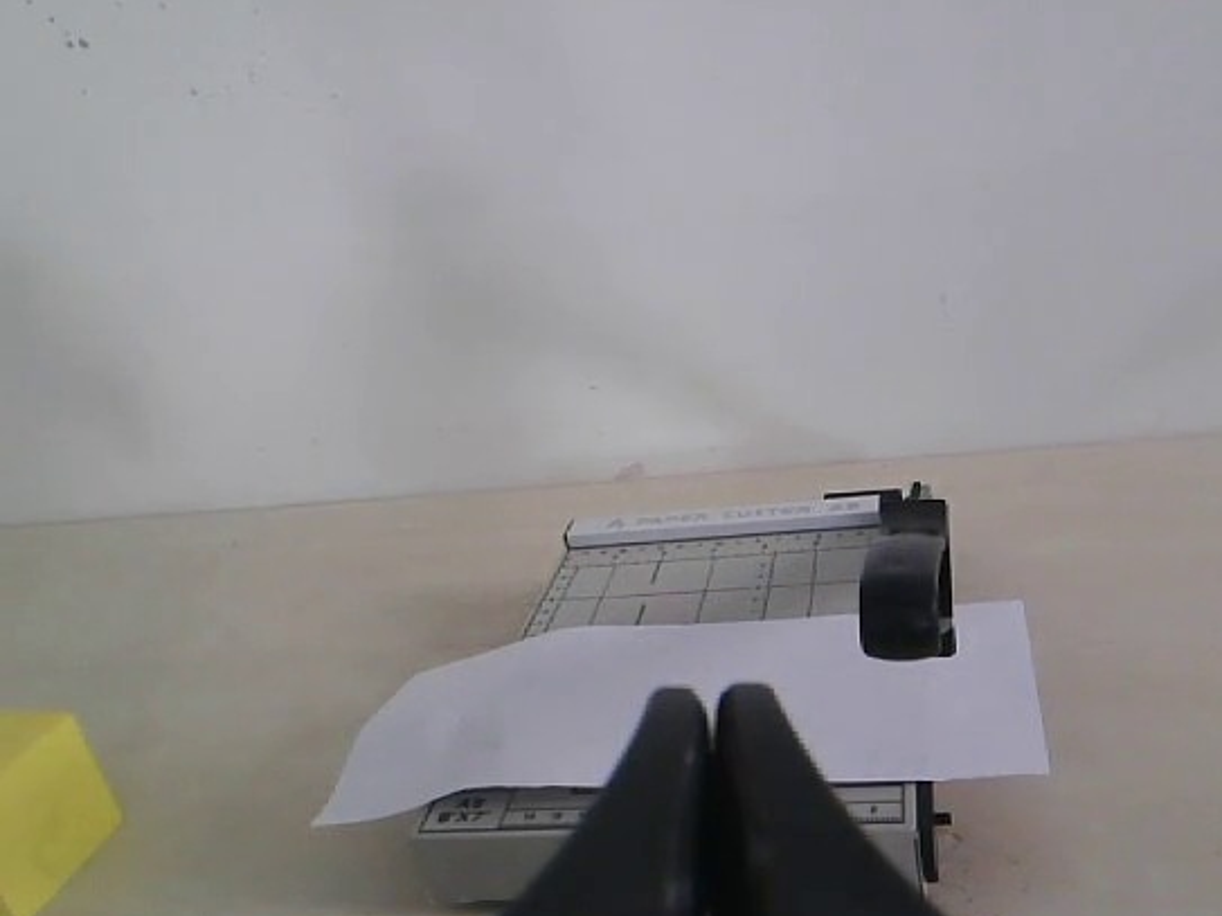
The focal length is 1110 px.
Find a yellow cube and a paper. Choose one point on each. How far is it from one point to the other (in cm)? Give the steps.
Yellow cube: pixel (57, 802), depth ≈ 45.6 cm
Paper: pixel (536, 712), depth ≈ 44.2 cm
Offset in the image plane ≈ 20.1 cm
Depth offset = 45.6 - 44.2 = 1.4 cm
Straight-line distance = √(offset in the image plane² + depth offset²) = √(20.1² + 1.4²) = 20.1 cm
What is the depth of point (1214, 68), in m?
0.56
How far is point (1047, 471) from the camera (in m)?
0.64
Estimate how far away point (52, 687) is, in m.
0.62
